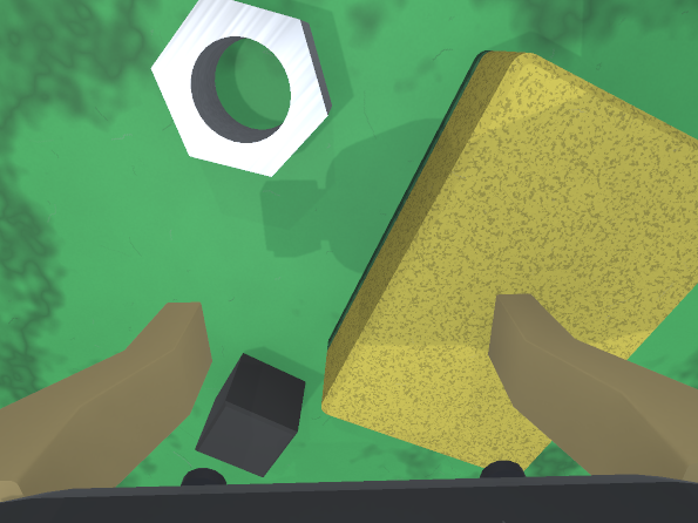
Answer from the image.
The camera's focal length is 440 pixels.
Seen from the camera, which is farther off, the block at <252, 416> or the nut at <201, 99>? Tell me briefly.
The block is the farther one.
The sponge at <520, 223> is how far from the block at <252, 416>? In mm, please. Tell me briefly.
Straight line: 105 mm.
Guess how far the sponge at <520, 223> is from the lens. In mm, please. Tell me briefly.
It's 107 mm away.
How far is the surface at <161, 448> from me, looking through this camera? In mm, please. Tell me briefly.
Close to 196 mm.
